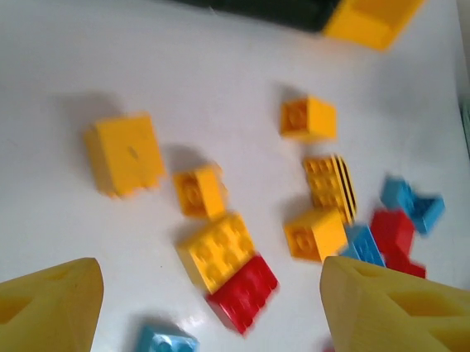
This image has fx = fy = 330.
**To have a horizontal scan of the image reach the red lego located at (237,302) only after the light-blue lego located at (158,337), should it begin at the right or left edge?**
Left

**Suppose the lens faces north horizontally: is the light-blue lego located at (158,337) more to the east or west of the image centre?**
West

**If you index the photo as a matrix with rows counted from the top, does the light-blue lego located at (158,337) sit in an earlier row than the yellow lego located at (218,250)?**
No

